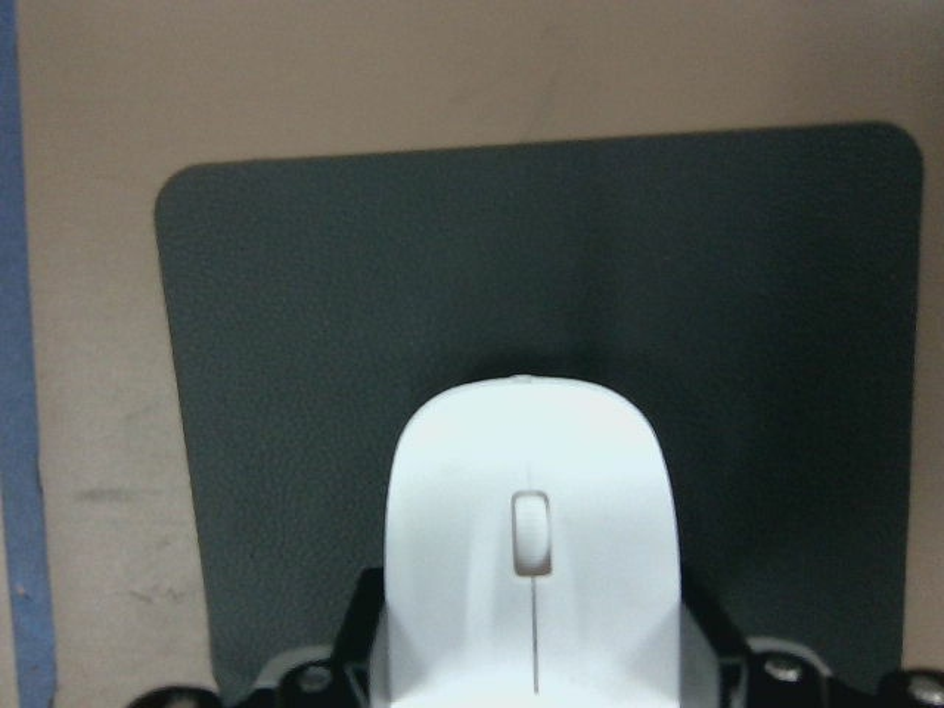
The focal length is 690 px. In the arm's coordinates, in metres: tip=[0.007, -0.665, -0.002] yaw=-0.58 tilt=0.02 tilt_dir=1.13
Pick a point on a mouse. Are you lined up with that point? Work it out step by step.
Mouse: pixel (533, 586)
Where the gripper would land: (525, 600)
Offset right in the picture ≈ 0.000 m
Offset up in the picture ≈ 0.014 m
Picture right, in the arm's axes = (cos(yaw), sin(yaw)) = (cos(-0.58), sin(-0.58)) = (0.836, -0.548)
Picture up, in the arm's axes = (-sin(yaw), cos(yaw)) = (0.548, 0.836)
Move = offset right · picture right + offset up · picture up = 0.000 · (0.836, -0.548) + 0.014 · (0.548, 0.836) = (0.008, 0.012) m
New position = tip + move = (0.007, -0.665) + (0.008, 0.012) = (0.015, -0.653) m
Length of the move = √(0.008² + 0.012²) = 0.014 m
Lined up (within 0.02 m)? 0.014 < 0.02, so yes
